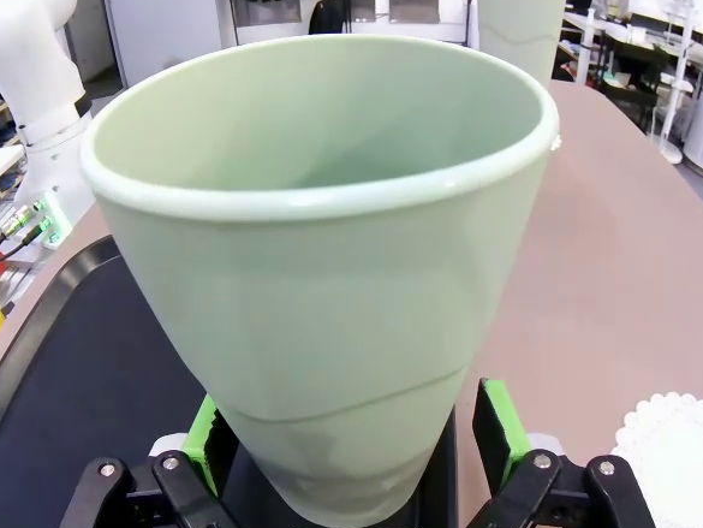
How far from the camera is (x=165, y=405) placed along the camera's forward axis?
0.20 meters

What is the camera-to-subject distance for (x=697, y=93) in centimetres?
199.9

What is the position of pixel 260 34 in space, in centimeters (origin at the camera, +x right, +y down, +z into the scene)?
(-82.1, -206.8, 350.4)

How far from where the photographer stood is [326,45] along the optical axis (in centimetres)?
10.3

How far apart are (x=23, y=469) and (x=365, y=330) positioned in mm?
229

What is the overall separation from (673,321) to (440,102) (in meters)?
0.24

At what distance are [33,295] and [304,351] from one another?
31.0cm

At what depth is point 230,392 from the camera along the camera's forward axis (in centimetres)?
7.8

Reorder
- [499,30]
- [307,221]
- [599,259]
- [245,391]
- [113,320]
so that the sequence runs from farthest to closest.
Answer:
[499,30] → [599,259] → [113,320] → [245,391] → [307,221]

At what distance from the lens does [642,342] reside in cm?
21.7

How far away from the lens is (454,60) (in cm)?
9.3

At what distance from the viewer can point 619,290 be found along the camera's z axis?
0.822 ft

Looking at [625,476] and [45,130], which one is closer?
[625,476]

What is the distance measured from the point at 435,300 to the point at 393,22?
393.2 centimetres

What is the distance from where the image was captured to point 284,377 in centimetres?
6.7

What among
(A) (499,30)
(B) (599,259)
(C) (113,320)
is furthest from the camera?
(A) (499,30)

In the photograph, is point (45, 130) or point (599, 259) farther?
point (45, 130)

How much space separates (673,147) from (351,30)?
2.73 metres

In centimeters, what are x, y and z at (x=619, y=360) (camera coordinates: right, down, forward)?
(15.1, 5.4, 21.0)

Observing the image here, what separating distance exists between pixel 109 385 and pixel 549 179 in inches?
14.52

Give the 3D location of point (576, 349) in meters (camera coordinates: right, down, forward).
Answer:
(0.126, 0.048, 0.219)

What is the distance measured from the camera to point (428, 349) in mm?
69
